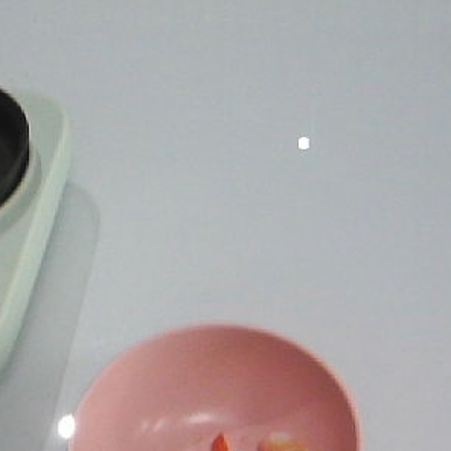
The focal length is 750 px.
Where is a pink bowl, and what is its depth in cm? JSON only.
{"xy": [195, 383], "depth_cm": 39.7}
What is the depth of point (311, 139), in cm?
57.9
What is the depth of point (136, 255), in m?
0.503
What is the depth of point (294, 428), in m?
0.388
